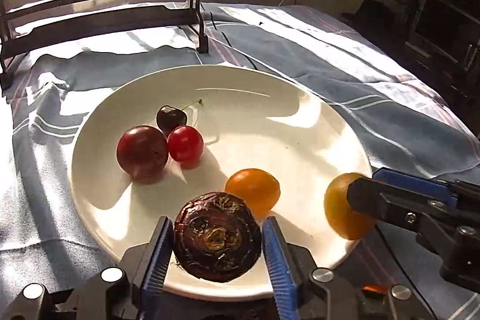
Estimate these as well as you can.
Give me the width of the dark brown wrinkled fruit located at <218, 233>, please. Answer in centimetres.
3.7 centimetres
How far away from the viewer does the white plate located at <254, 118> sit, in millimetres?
286 millimetres
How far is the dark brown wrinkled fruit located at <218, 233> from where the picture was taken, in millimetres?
109 millimetres
